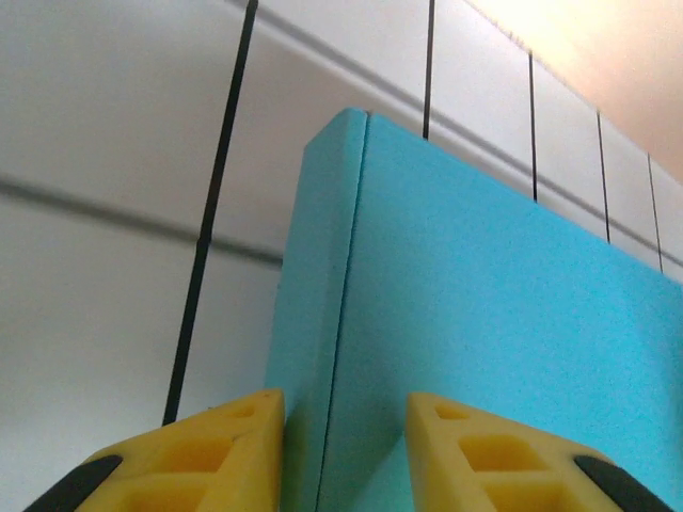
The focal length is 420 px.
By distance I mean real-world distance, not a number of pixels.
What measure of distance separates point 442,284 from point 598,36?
27.7 centimetres

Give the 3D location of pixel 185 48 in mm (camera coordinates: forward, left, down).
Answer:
(150, 55, -75)

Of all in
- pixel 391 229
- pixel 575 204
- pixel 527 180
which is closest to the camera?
pixel 391 229

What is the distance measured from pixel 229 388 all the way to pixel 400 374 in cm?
6.7

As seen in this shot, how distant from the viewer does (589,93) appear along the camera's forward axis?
334 millimetres

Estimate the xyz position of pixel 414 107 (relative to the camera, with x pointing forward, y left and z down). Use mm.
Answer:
(217, -39, -78)

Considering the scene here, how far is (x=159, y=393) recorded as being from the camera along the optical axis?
0.126 m

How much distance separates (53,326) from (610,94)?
15.62 inches

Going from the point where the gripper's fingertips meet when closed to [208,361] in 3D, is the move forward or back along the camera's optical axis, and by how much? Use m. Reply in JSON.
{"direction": "forward", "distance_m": 0.042}

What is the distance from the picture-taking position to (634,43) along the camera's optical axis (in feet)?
0.937

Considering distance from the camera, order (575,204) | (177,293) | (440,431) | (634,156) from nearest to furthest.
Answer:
(440,431), (177,293), (575,204), (634,156)

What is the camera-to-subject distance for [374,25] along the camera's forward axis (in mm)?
210

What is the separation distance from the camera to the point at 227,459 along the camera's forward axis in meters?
0.063

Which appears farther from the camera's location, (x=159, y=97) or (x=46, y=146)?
(x=159, y=97)

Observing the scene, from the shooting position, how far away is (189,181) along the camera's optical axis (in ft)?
0.468

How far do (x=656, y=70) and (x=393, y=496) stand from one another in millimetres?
363

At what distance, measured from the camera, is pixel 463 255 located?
0.117 meters

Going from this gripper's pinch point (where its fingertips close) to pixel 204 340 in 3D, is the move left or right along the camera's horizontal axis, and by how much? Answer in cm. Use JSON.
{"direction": "left", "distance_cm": 4.5}

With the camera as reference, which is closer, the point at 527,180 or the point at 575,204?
the point at 527,180

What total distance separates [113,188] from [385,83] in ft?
0.450

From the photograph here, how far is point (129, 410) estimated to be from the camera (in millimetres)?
121

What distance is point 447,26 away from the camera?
0.811 feet

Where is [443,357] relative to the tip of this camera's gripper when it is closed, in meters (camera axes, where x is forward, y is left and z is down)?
(0.012, -0.025, -0.009)

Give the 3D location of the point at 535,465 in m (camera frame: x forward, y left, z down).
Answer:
(0.064, -0.030, 0.032)

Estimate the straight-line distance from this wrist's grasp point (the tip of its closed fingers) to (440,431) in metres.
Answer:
0.028

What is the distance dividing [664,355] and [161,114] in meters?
0.220

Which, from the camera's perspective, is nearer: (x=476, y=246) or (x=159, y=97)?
(x=476, y=246)
